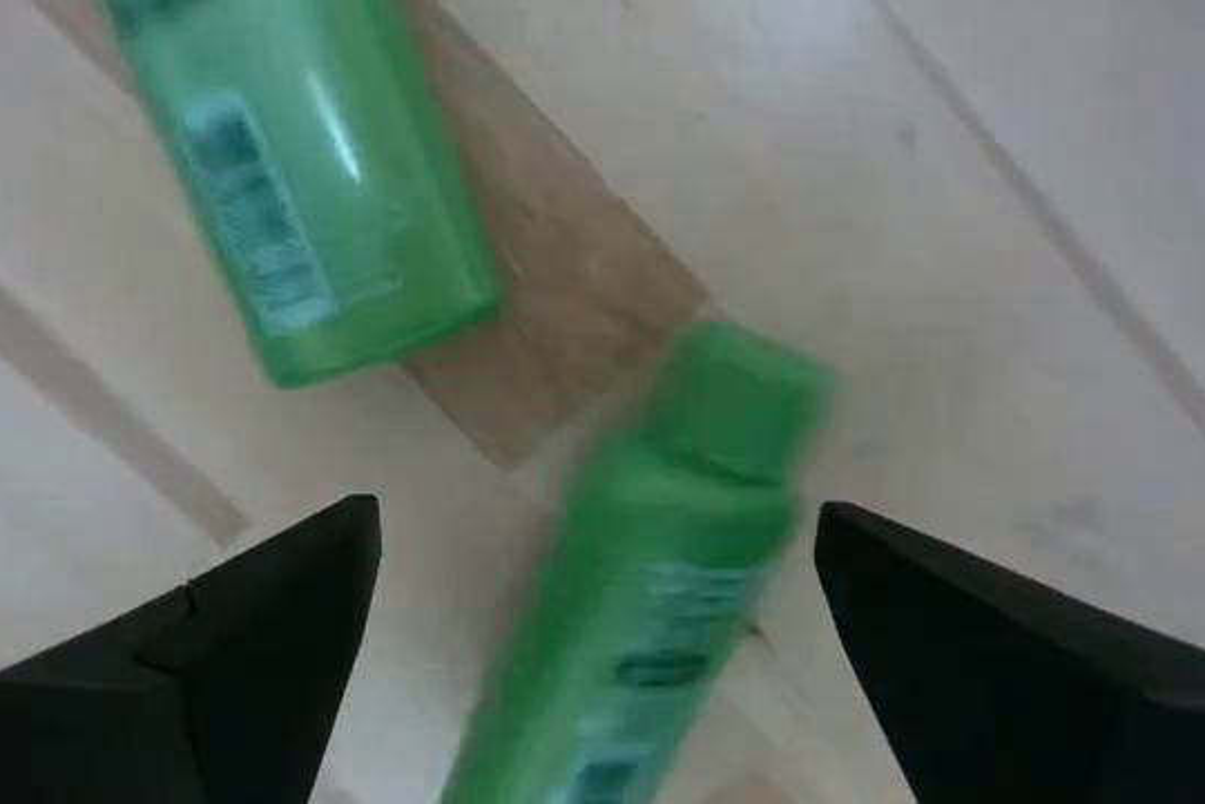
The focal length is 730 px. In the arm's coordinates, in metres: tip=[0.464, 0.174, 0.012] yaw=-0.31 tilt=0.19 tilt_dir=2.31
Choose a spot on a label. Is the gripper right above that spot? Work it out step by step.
Label: at (242, 179)
Where the gripper would land: (602, 528)
Error right in the image ≈ -0.047 m
Error up in the image ≈ 0.049 m
Image right, in the arm's axes = (cos(yaw), sin(yaw)) = (cos(-0.31), sin(-0.31)) = (0.952, -0.305)
Image up, in the arm's axes = (-sin(yaw), cos(yaw)) = (0.305, 0.952)
Move = error right · image right + error up · image up = -0.047 · (0.952, -0.305) + 0.049 · (0.305, 0.952) = (-0.030, 0.061) m
Goal = tip + move = (0.464, 0.174) + (-0.030, 0.061) = (0.434, 0.235) m
Distance to move = √((-0.030)² + 0.061²) = 0.068 m
Lined up (within 0.02 m)? 0.068 ≥ 0.02, so no
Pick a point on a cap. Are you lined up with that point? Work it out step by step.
Cap: at (737, 403)
Where the gripper would land: (602, 528)
Error right in the image ≈ 0.018 m
Error up in the image ≈ 0.019 m
Image right, in the arm's axes = (cos(yaw), sin(yaw)) = (cos(-0.31), sin(-0.31)) = (0.952, -0.305)
Image up, in the arm's axes = (-sin(yaw), cos(yaw)) = (0.305, 0.952)
Move = error right · image right + error up · image up = 0.018 · (0.952, -0.305) + 0.019 · (0.305, 0.952) = (0.023, 0.013) m
Goal = tip + move = (0.464, 0.174) + (0.023, 0.013) = (0.487, 0.187) m
Distance to move = √(0.023² + 0.013²) = 0.026 m
Lined up (within 0.02 m)? 0.026 ≥ 0.02, so no
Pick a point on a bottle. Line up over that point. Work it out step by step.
Bottle: at (677, 523)
Where the gripper would land: (602, 528)
Error right in the image ≈ 0.010 m
Error up in the image ≈ 0.003 m
Image right, in the arm's axes = (cos(yaw), sin(yaw)) = (cos(-0.31), sin(-0.31)) = (0.952, -0.305)
Image up, in the arm's axes = (-sin(yaw), cos(yaw)) = (0.305, 0.952)
Move = error right · image right + error up · image up = 0.010 · (0.952, -0.305) + 0.003 · (0.305, 0.952) = (0.010, 0.000) m
Goal = tip + move = (0.464, 0.174) + (0.010, 0.000) = (0.474, 0.174) m
Distance to move = √(0.010² + 0.000²) = 0.010 m
Lined up before the move (within 0.02 m)? 0.010 < 0.02, so yes
